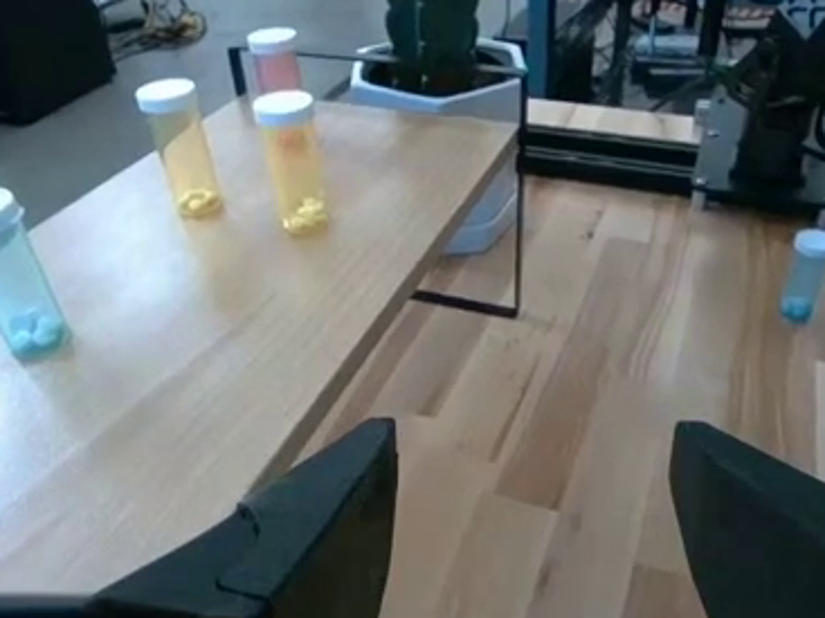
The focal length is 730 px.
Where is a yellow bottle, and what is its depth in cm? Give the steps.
Pixel: (284, 111)
Edges: (280, 93), (314, 230)
Span in the image = sqrt((314 - 280)**2 + (230 - 93)**2) = 141 px
Actual span ~ 6.4 cm
Distance from the camera = focal length * actual span / span in the image = 730 * 6.4 / 141 = 33.1 cm
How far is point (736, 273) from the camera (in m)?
0.567
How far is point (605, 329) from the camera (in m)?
0.518
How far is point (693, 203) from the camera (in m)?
0.649
